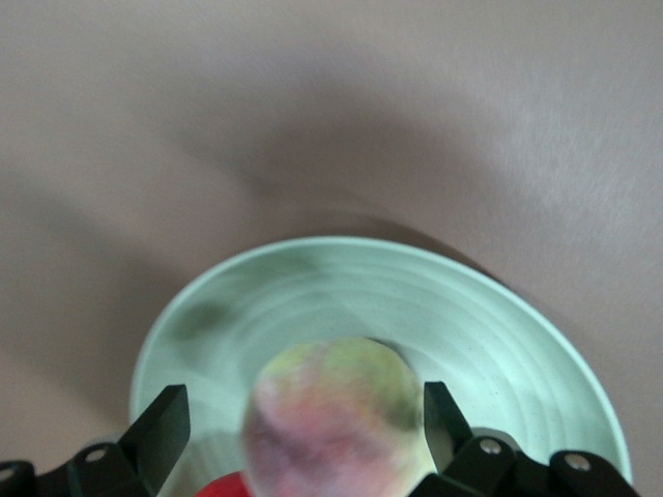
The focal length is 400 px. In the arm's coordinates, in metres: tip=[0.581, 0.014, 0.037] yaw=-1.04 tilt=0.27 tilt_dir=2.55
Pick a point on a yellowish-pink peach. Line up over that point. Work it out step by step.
Yellowish-pink peach: at (338, 414)
Where the gripper would land: (307, 395)
Gap right in the picture ≈ 0.014 m
Gap up in the picture ≈ -0.001 m
Picture right, in the arm's axes = (cos(yaw), sin(yaw)) = (cos(-1.04), sin(-1.04)) = (0.506, -0.862)
Picture up, in the arm's axes = (-sin(yaw), cos(yaw)) = (0.862, 0.506)
Move = gap right × picture right + gap up × picture up = 0.014 × (0.506, -0.862) + (-0.001) × (0.862, 0.506) = (0.006, -0.013) m
Target = tip + move = (0.581, 0.014) + (0.006, -0.013) = (0.587, 0.001) m
Length of the move = √(0.006² + (-0.013)²) = 0.014 m
Lined up to begin with (within 0.02 m)? 0.014 < 0.02, so yes
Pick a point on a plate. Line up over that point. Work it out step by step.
Plate: at (465, 310)
Where the gripper would land: (307, 395)
Gap right in the picture ≈ 0.062 m
Gap up in the picture ≈ 0.029 m
Picture right, in the arm's axes = (cos(yaw), sin(yaw)) = (cos(-1.04), sin(-1.04)) = (0.506, -0.862)
Picture up, in the arm's axes = (-sin(yaw), cos(yaw)) = (0.862, 0.506)
Move = gap right × picture right + gap up × picture up = 0.062 × (0.506, -0.862) + 0.029 × (0.862, 0.506) = (0.056, -0.039) m
Target = tip + move = (0.581, 0.014) + (0.056, -0.039) = (0.637, -0.025) m
Length of the move = √(0.056² + (-0.039)²) = 0.068 m
Lined up to begin with (within 0.02 m)? 0.068 ≥ 0.02, so no
